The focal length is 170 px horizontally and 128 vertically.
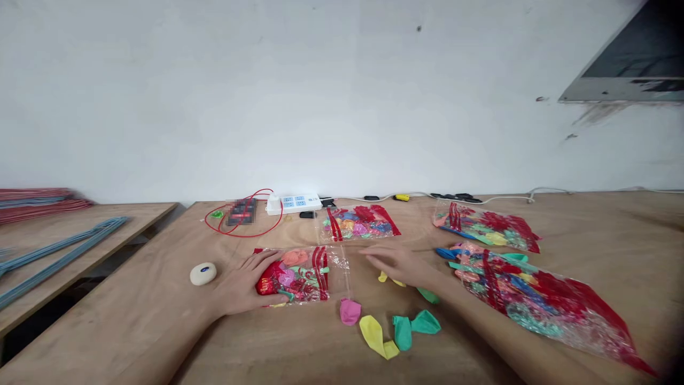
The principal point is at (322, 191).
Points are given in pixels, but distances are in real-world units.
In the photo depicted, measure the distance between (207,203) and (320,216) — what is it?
0.458m

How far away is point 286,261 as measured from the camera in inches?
15.52

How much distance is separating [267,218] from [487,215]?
69.6 centimetres

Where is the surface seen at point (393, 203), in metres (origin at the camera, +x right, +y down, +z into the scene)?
(0.268, 0.059, 0.640)

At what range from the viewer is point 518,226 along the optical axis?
0.483m

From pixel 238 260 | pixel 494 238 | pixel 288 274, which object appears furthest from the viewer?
pixel 494 238

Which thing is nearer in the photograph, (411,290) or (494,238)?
(411,290)

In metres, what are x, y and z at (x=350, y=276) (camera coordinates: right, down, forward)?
(0.062, 0.252, 0.380)

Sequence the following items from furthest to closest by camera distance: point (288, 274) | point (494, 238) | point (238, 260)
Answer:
1. point (494, 238)
2. point (238, 260)
3. point (288, 274)

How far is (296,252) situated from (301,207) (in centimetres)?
20.8

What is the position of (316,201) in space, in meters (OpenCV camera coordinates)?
(-0.021, 0.045, 0.618)

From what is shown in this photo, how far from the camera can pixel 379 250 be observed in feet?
1.158

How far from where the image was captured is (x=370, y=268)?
1.285ft

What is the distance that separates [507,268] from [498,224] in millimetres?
178

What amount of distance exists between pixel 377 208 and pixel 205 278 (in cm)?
50.5

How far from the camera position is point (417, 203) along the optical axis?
2.118ft

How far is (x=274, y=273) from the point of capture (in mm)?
355

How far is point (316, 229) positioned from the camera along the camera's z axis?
1.645ft

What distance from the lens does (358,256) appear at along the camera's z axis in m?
0.413

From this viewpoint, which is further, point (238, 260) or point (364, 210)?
point (364, 210)

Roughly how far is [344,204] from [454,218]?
1.103 feet

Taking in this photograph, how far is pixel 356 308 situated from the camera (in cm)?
32.0

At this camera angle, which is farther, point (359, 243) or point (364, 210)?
point (364, 210)
